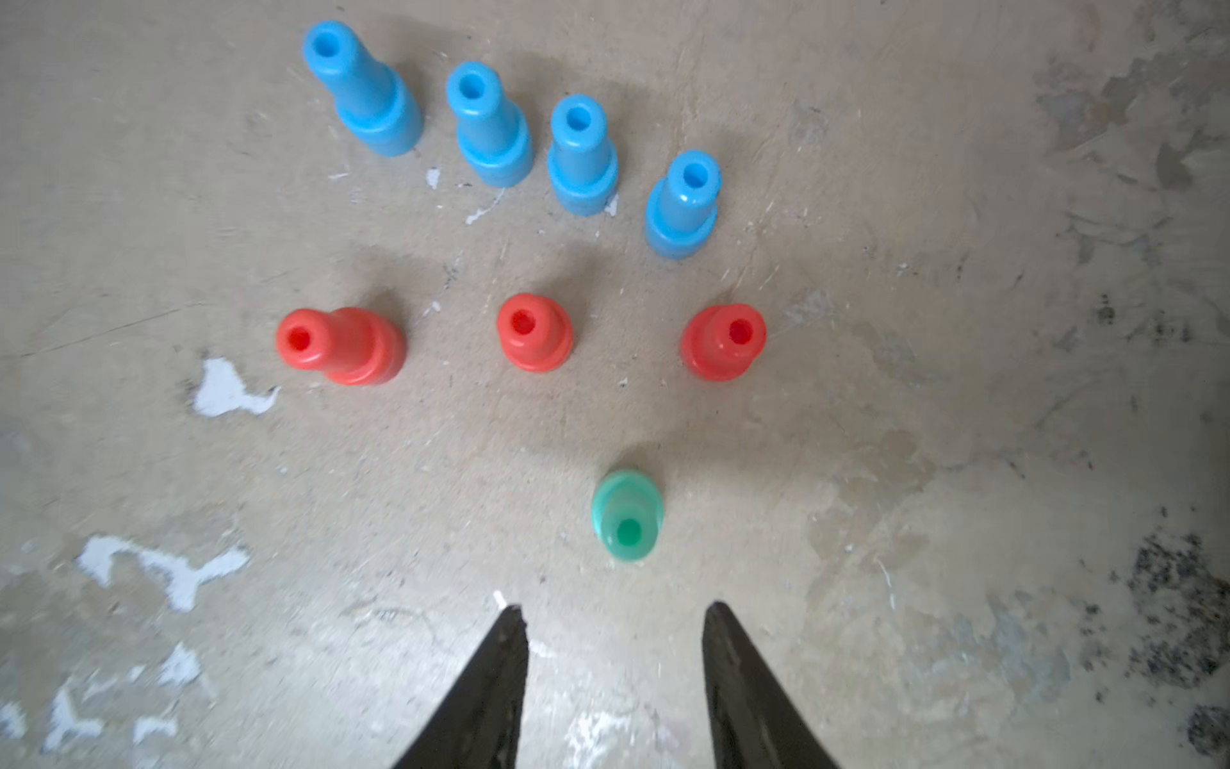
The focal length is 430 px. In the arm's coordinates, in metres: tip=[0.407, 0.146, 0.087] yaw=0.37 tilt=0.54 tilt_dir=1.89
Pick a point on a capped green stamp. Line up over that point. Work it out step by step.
Capped green stamp: pixel (626, 516)
Going straight down, the gripper lands at: (609, 538)
Error right in the image: about 0.004 m
Error up in the image: about 0.017 m
Image right, in the arm's axes = (cos(yaw), sin(yaw)) = (cos(0.37), sin(0.37)) = (0.932, 0.362)
Image up, in the arm's axes = (-sin(yaw), cos(yaw)) = (-0.362, 0.932)
Move = error right * image right + error up * image up = 0.004 * (0.932, 0.362) + 0.017 * (-0.362, 0.932) = (-0.002, 0.017) m
Target = tip + move = (0.407, 0.146) + (-0.002, 0.017) = (0.405, 0.163) m
Length of the move = sqrt((-0.002)^2 + 0.017^2) = 0.017 m
Lined up before moving (within 0.02 m)? 0.017 < 0.02, so yes
